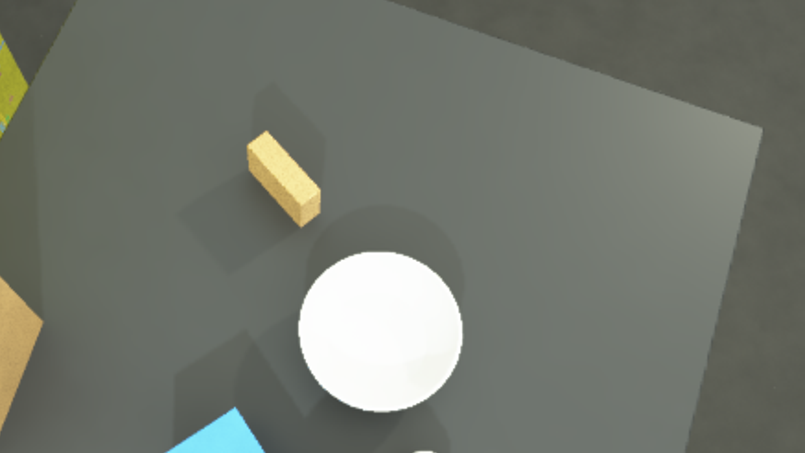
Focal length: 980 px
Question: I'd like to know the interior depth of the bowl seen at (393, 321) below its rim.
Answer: roughly 3.2cm

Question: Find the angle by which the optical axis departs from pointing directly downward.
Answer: roughly 21°

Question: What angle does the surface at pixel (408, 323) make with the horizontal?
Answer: roughly 0°

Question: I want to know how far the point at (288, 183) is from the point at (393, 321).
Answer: roughly 12.6cm

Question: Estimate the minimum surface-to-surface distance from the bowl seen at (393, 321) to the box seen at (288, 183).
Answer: roughly 4.9cm

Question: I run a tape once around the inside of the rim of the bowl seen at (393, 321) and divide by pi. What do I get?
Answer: roughly 10.8cm

